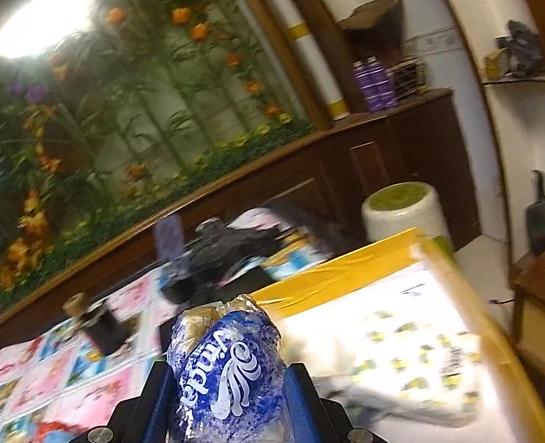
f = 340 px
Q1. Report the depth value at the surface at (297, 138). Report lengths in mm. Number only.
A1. 1413

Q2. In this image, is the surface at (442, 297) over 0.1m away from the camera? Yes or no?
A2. yes

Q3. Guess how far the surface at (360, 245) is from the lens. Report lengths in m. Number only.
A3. 0.396

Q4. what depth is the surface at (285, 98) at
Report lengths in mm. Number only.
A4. 1411

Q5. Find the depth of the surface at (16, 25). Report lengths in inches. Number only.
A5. 39.2

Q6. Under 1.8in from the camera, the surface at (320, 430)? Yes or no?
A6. no

